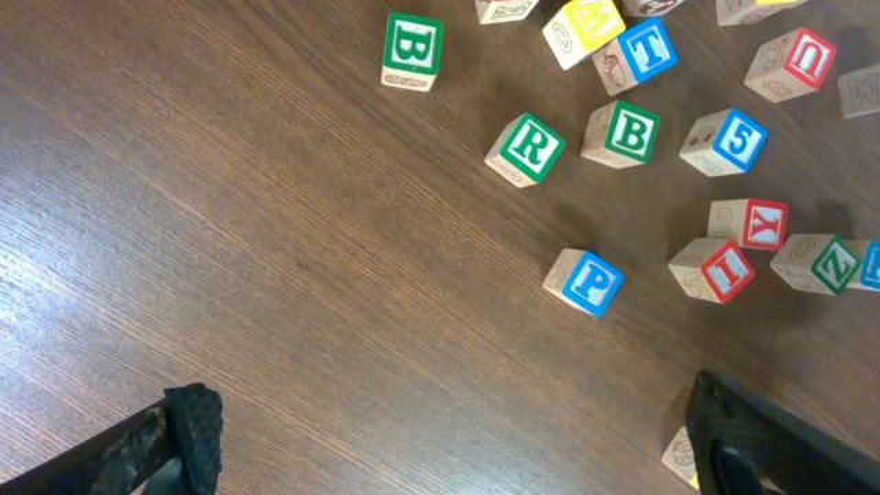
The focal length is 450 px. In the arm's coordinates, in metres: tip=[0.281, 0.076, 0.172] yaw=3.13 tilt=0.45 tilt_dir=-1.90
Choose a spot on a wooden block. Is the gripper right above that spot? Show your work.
Wooden block: pixel (712, 272)
Where the gripper would land: (393, 294)
Gap right in the picture ≈ 0.197 m
Gap up in the picture ≈ 0.015 m
Picture right, in the arm's axes = (cos(yaw), sin(yaw)) = (cos(3.13), sin(3.13)) = (-1.000, 0.012)
Picture up, in the arm's axes = (-sin(yaw), cos(yaw)) = (-0.012, -1.000)
Move = gap right × picture right + gap up × picture up = 0.197 × (-1.000, 0.012) + 0.015 × (-0.012, -1.000) = (-0.197, -0.013) m
New position = tip + move = (0.281, 0.076) + (-0.197, -0.013) = (0.084, 0.063) m
Length of the move = √((-0.197)² + (-0.013)²) = 0.197 m
Lined up (within 0.02 m)? 0.197 ≥ 0.02, so no
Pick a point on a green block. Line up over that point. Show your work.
Green block: pixel (634, 128)
Where the gripper would land: (393, 294)
Gap right in the picture ≈ 0.140 m
Gap up in the picture ≈ 0.102 m
Picture right, in the arm's axes = (cos(yaw), sin(yaw)) = (cos(3.13), sin(3.13)) = (-1.000, 0.012)
Picture up, in the arm's axes = (-sin(yaw), cos(yaw)) = (-0.012, -1.000)
Move = gap right × picture right + gap up × picture up = 0.140 × (-1.000, 0.012) + 0.102 × (-0.012, -1.000) = (-0.141, -0.100) m
New position = tip + move = (0.281, 0.076) + (-0.141, -0.100) = (0.140, -0.024) m
Length of the move = √((-0.141)² + (-0.100)²) = 0.173 m
Lined up before the move (within 0.02 m)? 0.173 ≥ 0.02, so no
